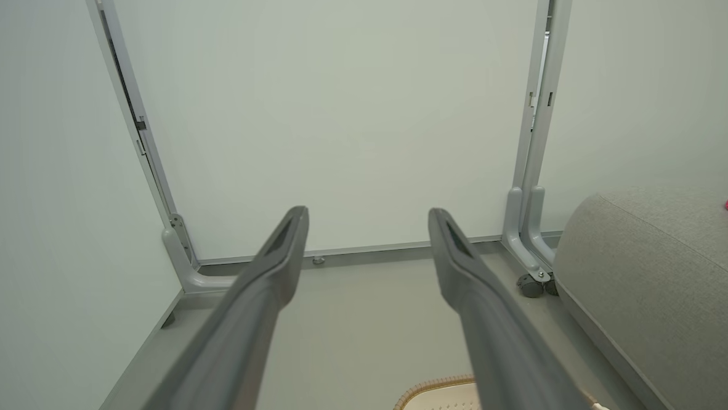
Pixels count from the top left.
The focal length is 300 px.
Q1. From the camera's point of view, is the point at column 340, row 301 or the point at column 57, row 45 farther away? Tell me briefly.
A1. I'd go with the point at column 340, row 301.

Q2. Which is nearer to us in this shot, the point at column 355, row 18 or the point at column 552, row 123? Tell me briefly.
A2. That's the point at column 355, row 18.

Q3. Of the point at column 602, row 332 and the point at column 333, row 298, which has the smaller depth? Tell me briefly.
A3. The point at column 602, row 332 is nearer.

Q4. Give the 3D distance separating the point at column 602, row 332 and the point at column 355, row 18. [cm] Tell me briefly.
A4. Approximately 81.4 centimeters.

